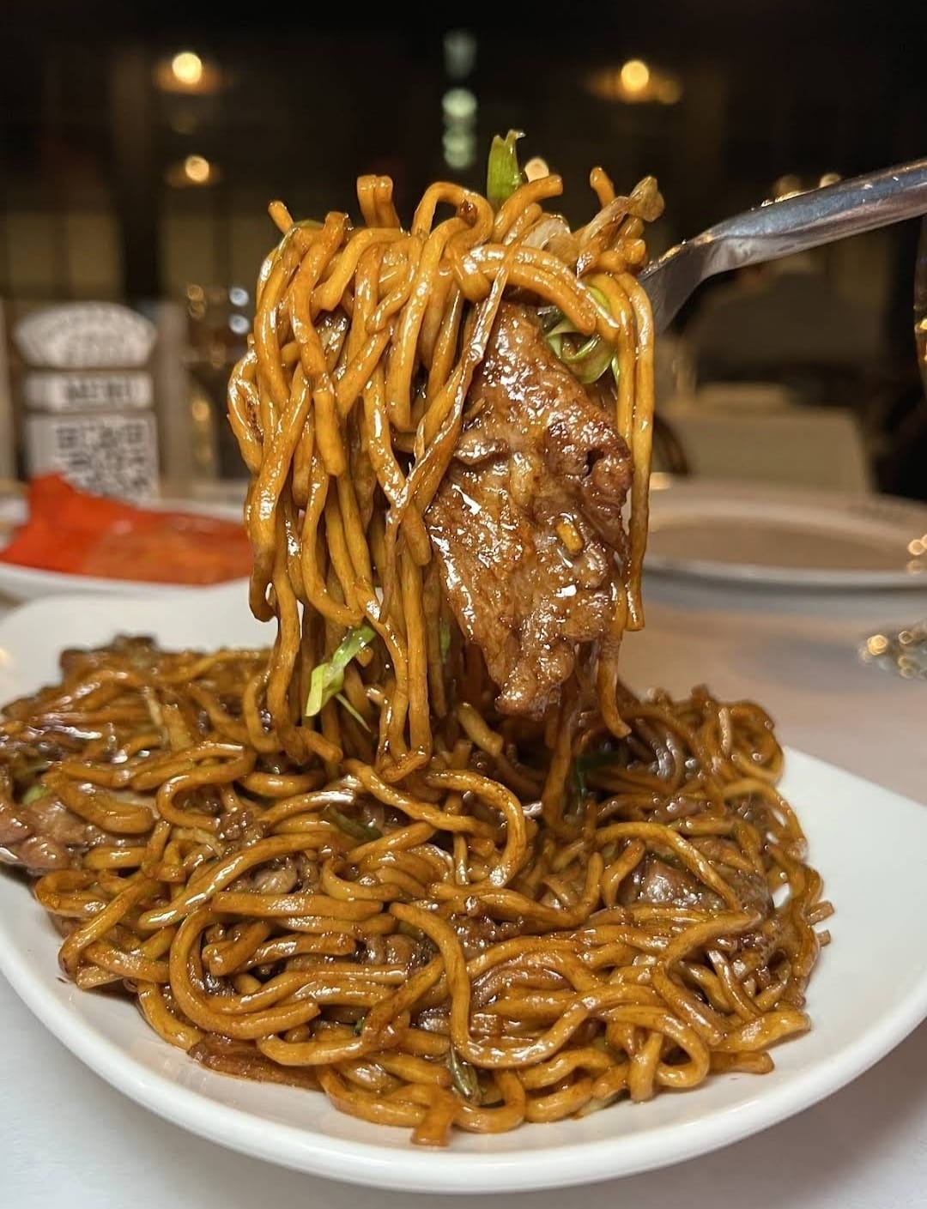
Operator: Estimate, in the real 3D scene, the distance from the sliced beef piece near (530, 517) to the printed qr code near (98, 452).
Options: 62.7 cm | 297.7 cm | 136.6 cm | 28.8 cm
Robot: 28.8 cm
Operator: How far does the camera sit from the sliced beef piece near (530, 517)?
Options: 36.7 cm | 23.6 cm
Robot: 36.7 cm
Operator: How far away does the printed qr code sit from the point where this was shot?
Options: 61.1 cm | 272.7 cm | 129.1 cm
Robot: 61.1 cm
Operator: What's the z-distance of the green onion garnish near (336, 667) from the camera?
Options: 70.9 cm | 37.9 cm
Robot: 37.9 cm
